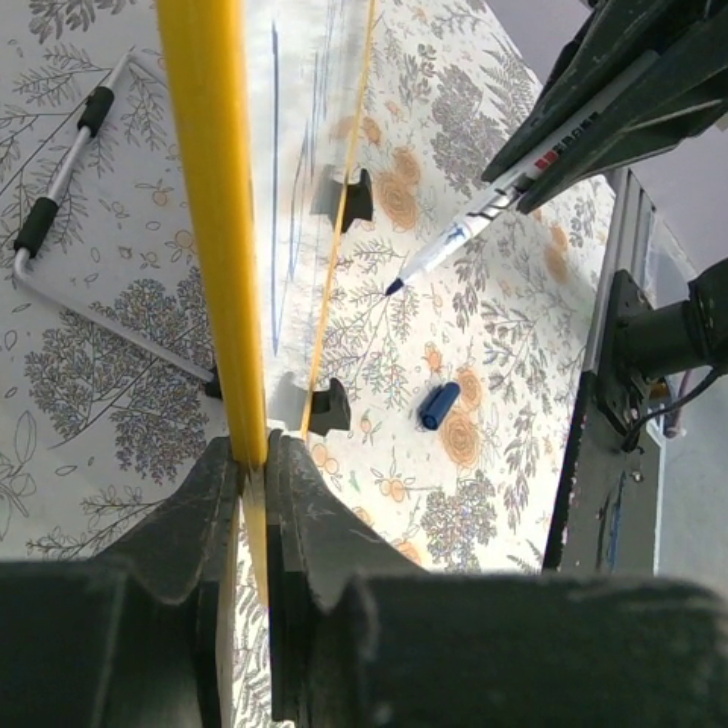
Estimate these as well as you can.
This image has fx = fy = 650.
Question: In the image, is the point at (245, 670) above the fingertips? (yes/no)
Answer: No.

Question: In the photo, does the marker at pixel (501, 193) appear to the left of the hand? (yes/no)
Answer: No.

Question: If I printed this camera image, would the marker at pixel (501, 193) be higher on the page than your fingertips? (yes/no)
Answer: Yes.

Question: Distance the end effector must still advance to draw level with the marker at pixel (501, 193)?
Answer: Around 10.8cm.

